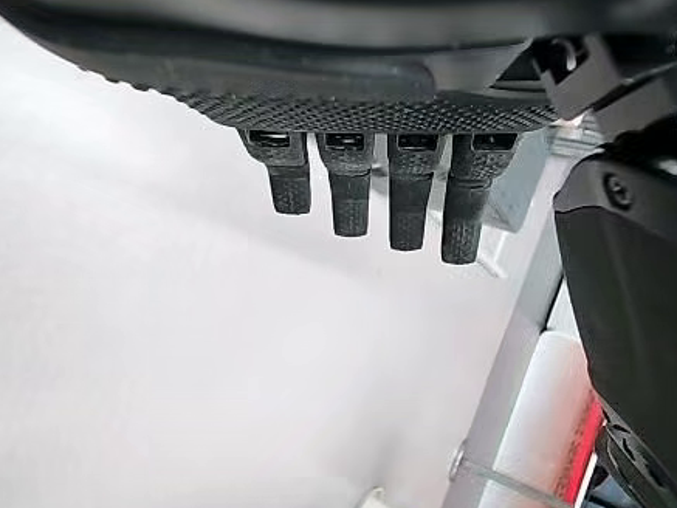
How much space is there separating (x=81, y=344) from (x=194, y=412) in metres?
0.307

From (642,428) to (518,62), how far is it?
6.6 cm

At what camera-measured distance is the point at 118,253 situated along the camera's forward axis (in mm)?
743

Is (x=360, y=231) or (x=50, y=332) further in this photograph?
(x=50, y=332)

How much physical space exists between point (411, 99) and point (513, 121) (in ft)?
0.095

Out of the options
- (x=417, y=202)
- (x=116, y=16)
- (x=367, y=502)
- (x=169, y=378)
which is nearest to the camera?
(x=116, y=16)

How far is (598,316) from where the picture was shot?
76 millimetres

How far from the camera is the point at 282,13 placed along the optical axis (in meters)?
0.051

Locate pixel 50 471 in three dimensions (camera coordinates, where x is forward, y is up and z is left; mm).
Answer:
(746, -339, 447)

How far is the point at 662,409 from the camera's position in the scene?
0.237ft

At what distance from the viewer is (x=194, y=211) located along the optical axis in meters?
0.831

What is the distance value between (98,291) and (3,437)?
9.18 inches

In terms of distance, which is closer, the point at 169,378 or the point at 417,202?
the point at 417,202

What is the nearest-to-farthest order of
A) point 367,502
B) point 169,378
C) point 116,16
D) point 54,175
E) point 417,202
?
point 116,16
point 417,202
point 54,175
point 169,378
point 367,502

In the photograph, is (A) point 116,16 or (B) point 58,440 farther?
(B) point 58,440

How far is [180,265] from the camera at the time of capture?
83.8 centimetres

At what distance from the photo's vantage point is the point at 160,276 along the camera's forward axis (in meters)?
0.814

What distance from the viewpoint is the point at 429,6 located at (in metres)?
0.049

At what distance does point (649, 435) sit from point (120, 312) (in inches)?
31.72

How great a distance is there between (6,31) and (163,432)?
0.688 m

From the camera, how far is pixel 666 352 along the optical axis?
0.216 ft

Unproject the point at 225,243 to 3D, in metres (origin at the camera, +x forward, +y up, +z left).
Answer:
(0.903, 0.020, 0.213)

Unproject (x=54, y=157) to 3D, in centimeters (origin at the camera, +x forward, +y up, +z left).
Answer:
(64.1, 12.6, 36.8)
